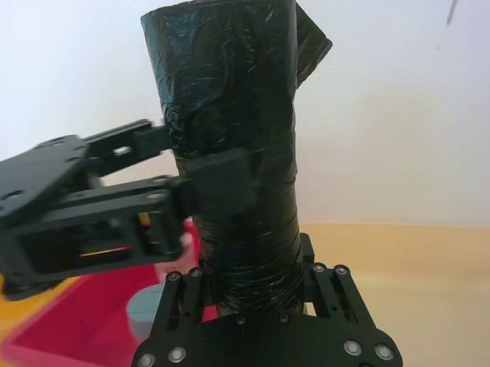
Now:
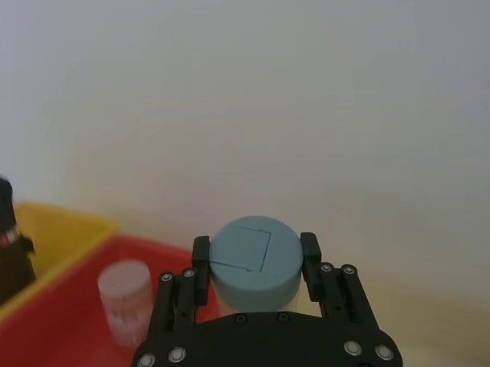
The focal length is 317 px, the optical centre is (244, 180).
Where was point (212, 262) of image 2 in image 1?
moved
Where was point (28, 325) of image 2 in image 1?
[99, 294]
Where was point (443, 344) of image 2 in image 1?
[447, 272]
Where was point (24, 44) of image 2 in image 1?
[66, 79]
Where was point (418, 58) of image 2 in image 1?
[384, 44]
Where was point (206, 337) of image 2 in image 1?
on the gripper
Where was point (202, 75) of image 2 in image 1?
hidden
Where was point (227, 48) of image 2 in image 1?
hidden
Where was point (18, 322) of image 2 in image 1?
[92, 289]
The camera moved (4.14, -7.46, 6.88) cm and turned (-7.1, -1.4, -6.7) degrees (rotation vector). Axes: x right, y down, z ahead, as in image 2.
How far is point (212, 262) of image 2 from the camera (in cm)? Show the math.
Same point in image 1: it moved, so can't triangulate
Depth by eye ≈ 15.8 cm
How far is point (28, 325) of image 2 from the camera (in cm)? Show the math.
Same point in image 1: (99, 294)
Lens distortion: small
With the camera's turn undone = (99, 294) rotated by (7.1, 1.4, 6.7) degrees = (103, 234)
Disparity in y = 234 - 325 = -91 px
Pixels from centre = 234 - 180 = 54 px
Depth = (focal length * move down - pixels from centre * move ahead) / disparity = (317 * (-7.46) - 54 * 6.88) / (-91) = (-2364.82 - 371.52) / (-91) = -2736.34 / (-91) = 30.1 cm
